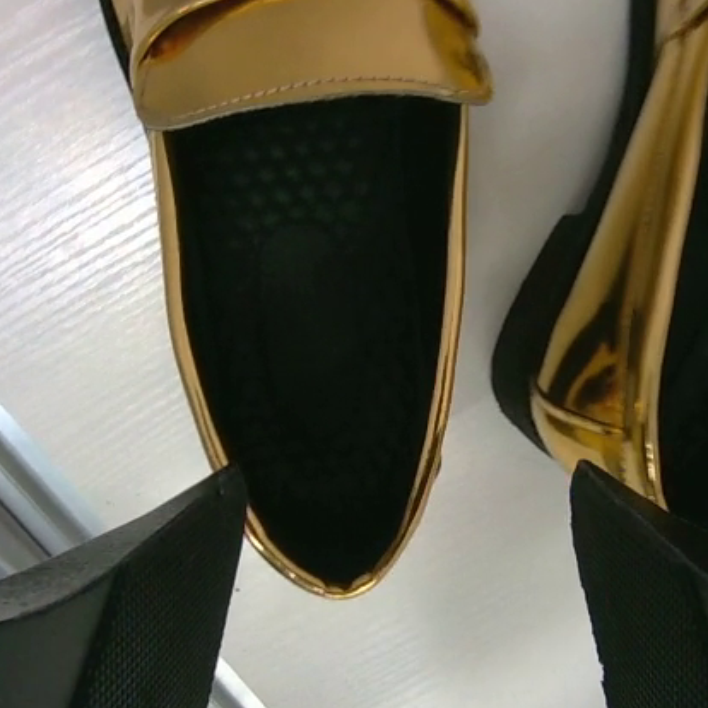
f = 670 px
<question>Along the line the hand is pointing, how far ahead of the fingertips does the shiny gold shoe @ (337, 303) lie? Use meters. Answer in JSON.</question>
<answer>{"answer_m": 0.069}</answer>
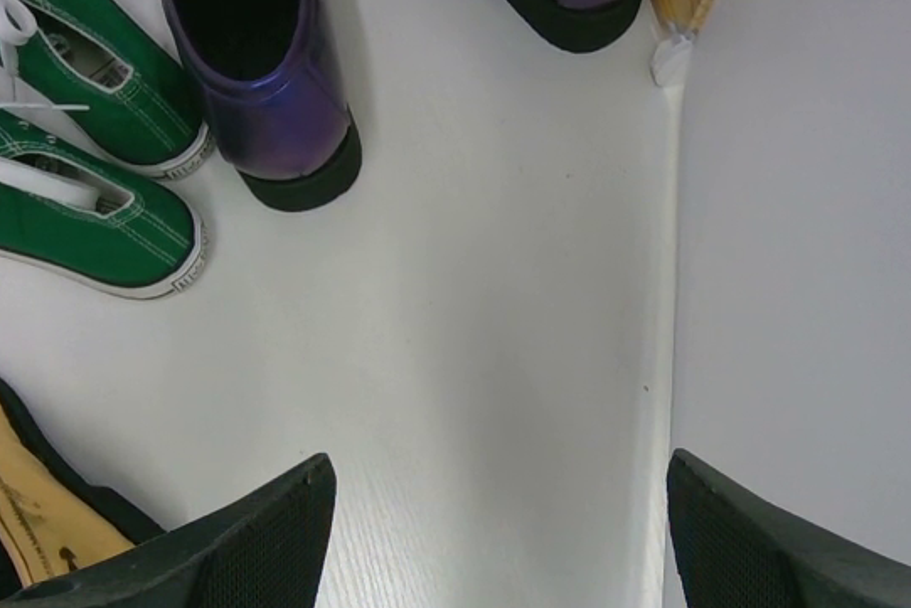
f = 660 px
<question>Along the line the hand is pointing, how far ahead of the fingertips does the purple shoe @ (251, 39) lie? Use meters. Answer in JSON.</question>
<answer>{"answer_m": 0.254}</answer>
